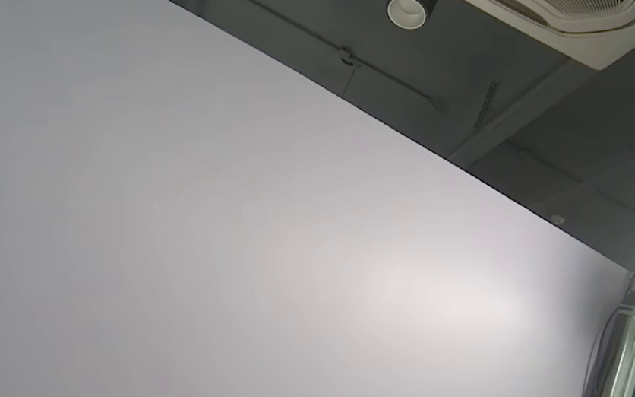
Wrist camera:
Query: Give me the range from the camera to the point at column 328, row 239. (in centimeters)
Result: 67.8 cm
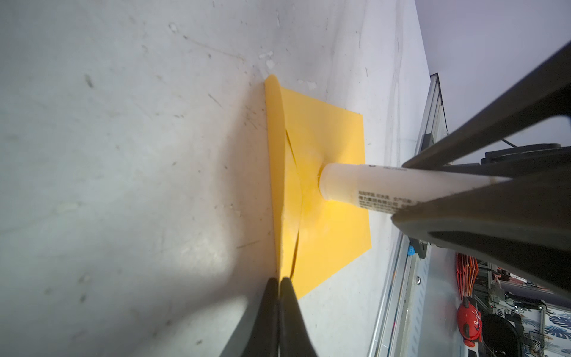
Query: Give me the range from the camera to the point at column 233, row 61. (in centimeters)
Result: 9.0 cm
